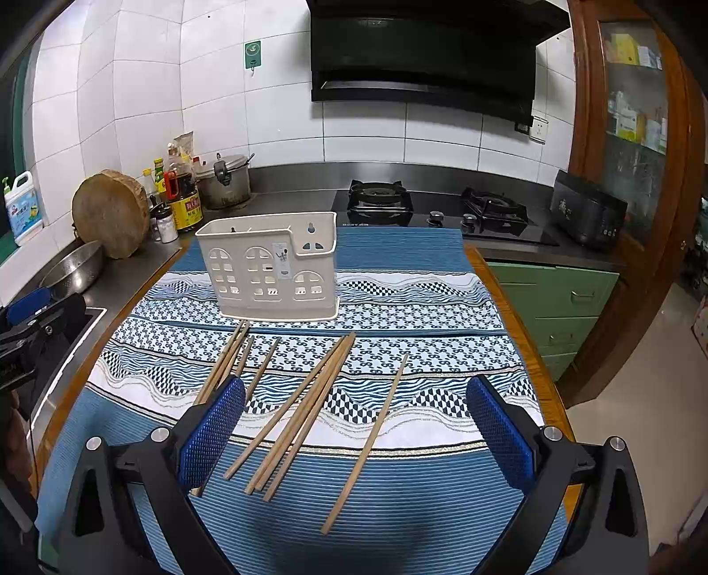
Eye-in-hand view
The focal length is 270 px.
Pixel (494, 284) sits 475 mm from the camera.
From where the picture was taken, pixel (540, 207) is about 1016 mm away.
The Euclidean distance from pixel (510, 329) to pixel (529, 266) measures 420 mm.
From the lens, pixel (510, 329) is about 373 mm away.
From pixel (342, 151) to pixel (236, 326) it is 891 mm.
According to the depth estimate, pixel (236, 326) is 383 mm from the camera.
